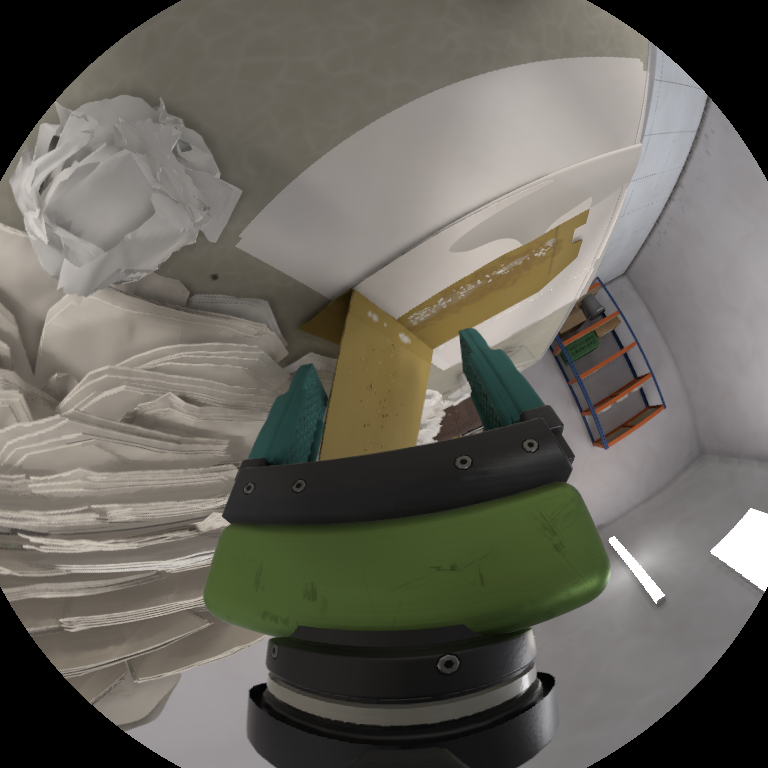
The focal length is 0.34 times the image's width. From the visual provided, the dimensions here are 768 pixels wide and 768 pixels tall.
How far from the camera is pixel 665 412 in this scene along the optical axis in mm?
1783

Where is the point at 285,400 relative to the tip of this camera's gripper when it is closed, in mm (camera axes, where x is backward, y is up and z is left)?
(32, -18, 51)

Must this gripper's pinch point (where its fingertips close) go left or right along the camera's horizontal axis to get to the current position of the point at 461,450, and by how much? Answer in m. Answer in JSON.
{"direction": "right", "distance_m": 0.016}

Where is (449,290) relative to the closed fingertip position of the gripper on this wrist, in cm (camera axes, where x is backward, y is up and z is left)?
(-4.6, 6.6, -5.0)

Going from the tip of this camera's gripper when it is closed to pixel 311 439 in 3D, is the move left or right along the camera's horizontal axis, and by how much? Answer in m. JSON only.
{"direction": "left", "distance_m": 0.039}

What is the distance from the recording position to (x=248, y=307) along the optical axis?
13.5 cm

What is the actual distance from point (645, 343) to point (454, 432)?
2.962 m

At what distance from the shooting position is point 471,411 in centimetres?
127.0

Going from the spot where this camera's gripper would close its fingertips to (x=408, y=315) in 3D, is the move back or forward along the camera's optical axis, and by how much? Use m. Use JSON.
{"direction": "forward", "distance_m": 0.062}

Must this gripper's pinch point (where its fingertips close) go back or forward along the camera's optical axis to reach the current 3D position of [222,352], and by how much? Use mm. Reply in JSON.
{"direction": "back", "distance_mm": 39}

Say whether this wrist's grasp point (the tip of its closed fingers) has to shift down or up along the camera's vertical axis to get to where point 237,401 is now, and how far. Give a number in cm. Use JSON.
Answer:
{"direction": "down", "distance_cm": 2.1}

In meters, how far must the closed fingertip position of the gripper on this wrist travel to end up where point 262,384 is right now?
0.082

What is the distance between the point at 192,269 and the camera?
9.5cm

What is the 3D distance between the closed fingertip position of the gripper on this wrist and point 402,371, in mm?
87

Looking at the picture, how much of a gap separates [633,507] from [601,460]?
83.1cm

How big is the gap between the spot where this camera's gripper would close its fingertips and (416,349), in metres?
0.115

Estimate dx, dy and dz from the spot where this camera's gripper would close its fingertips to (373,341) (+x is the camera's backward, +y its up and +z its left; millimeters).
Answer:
(-33, 20, 11)

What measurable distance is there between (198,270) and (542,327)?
498mm

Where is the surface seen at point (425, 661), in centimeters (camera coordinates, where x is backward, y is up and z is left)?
(-2.2, -4.0, -0.6)

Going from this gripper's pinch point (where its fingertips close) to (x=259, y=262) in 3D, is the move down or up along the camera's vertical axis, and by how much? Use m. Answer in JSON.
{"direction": "up", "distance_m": 0.051}
